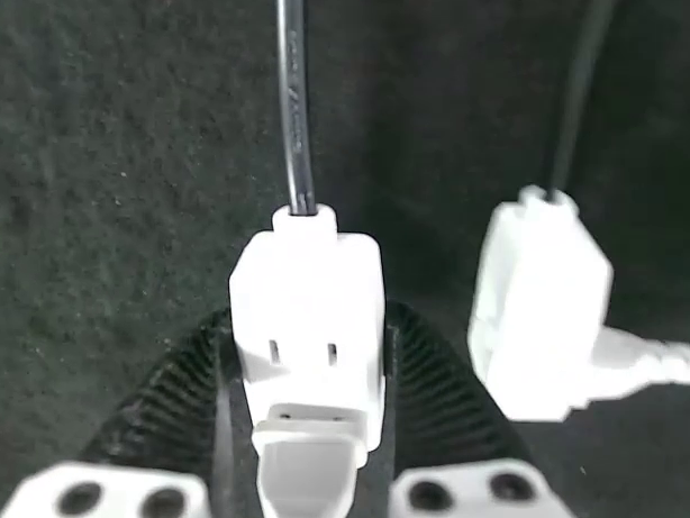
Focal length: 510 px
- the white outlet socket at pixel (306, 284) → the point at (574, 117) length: 7 centimeters
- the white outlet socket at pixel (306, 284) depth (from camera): 11 centimeters
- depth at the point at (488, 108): 12 centimeters
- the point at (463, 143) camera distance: 12 centimeters
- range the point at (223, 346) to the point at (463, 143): 7 centimeters
